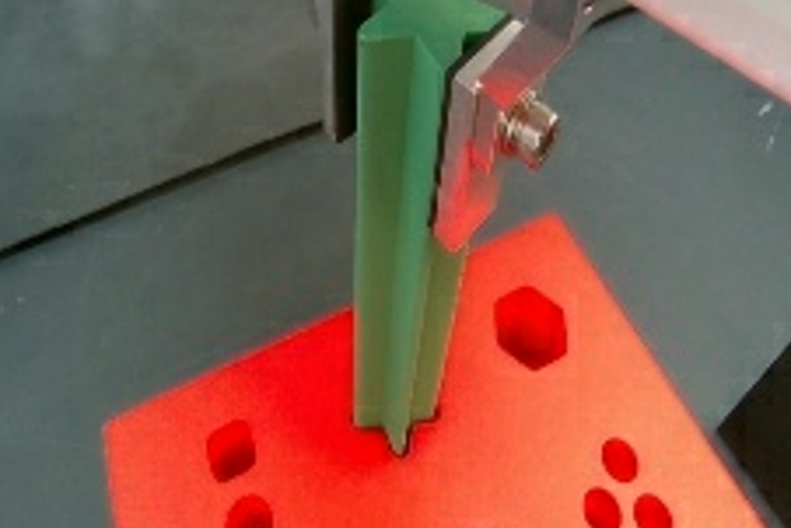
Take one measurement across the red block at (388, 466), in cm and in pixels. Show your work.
Physical size ≈ 24.9 cm
Edge pixels: (110, 466), (722, 466)
Apparent size = 722 - 110 = 612 px
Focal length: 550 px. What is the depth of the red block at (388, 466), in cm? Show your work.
Depth = focal length × physical size / apparent size = 550 × 24.9 / 612 = 22.4 cm
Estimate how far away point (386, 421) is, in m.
0.21
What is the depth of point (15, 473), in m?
0.27
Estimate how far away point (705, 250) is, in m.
0.34
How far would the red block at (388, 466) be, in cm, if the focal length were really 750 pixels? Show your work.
Depth = focal length × physical size / apparent size = 750 × 24.9 / 612 = 30.5 cm
